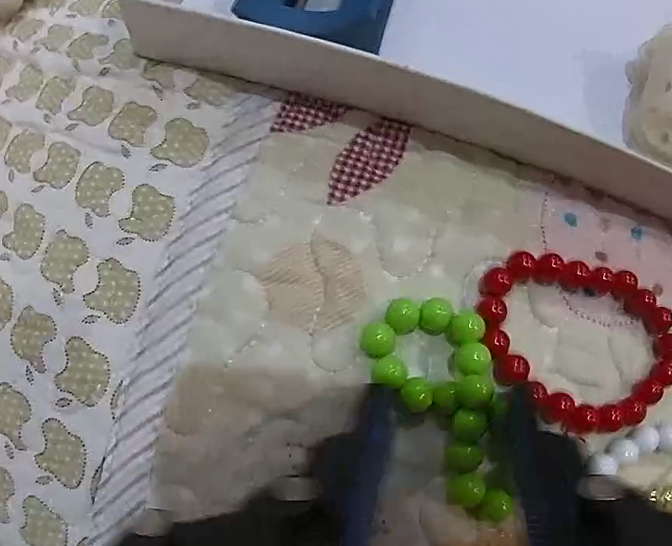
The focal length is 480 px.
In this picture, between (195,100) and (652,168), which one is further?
(195,100)

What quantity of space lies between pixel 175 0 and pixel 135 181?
83mm

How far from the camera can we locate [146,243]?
0.143 meters

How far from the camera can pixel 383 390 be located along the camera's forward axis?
121 mm

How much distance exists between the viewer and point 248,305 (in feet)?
0.452

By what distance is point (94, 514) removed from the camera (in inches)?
4.61

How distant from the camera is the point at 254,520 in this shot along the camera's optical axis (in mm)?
75

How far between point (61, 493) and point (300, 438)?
0.079 m

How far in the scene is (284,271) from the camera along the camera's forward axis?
0.141 m

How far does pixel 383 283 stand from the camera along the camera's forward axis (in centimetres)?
14.0

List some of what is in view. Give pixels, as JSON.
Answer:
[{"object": "green bead bracelet", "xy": [450, 383]}, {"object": "red bead bracelet", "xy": [579, 343]}]

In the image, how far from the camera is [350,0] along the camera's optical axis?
5.43 inches

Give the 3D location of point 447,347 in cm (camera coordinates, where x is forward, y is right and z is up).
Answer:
(13.4, 3.1, -2.1)

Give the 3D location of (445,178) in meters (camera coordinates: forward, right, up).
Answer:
(0.151, 0.035, 0.031)

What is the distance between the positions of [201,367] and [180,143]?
0.244ft

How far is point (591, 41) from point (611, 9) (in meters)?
0.037

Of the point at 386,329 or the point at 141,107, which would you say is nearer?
the point at 386,329
